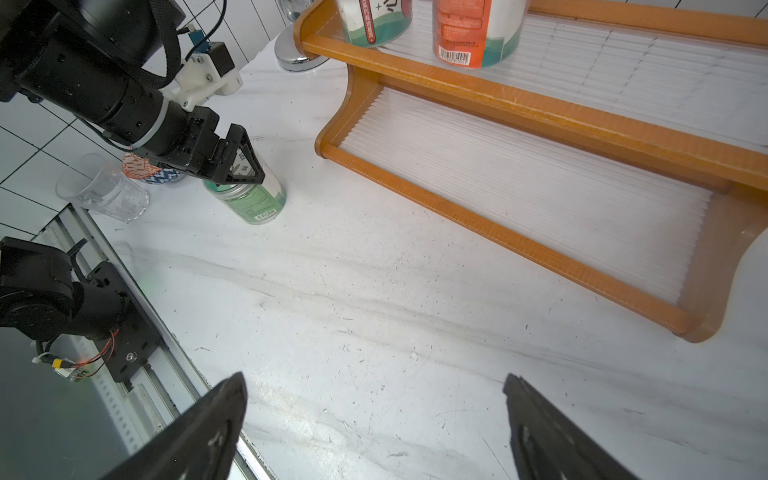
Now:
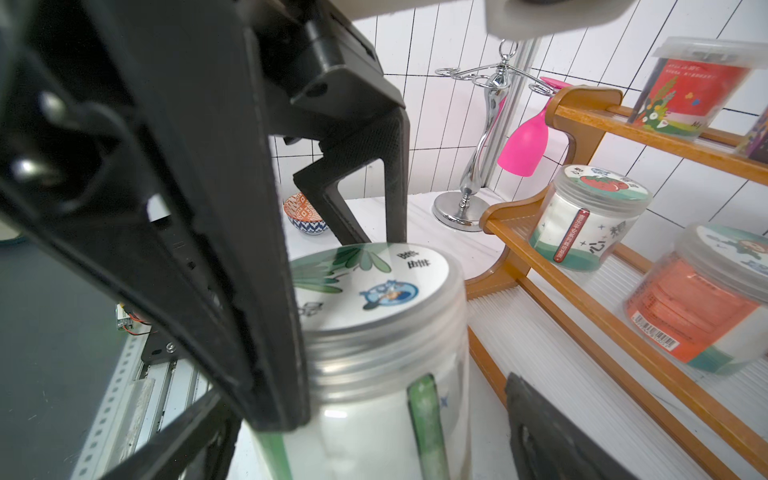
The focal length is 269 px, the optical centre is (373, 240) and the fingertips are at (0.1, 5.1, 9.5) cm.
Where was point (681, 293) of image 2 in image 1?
[451, 5]
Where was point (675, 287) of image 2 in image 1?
[446, 2]
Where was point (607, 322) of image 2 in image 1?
[430, 77]
